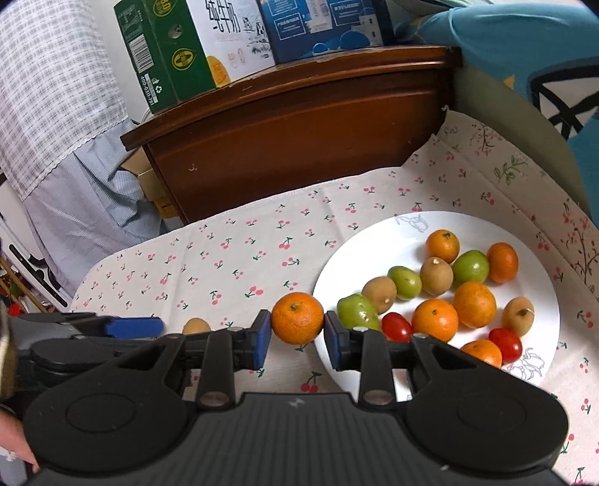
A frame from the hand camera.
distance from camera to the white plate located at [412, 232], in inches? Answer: 10.0 inches
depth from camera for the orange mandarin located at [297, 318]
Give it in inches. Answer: 5.5 inches
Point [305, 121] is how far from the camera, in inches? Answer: 13.4 inches
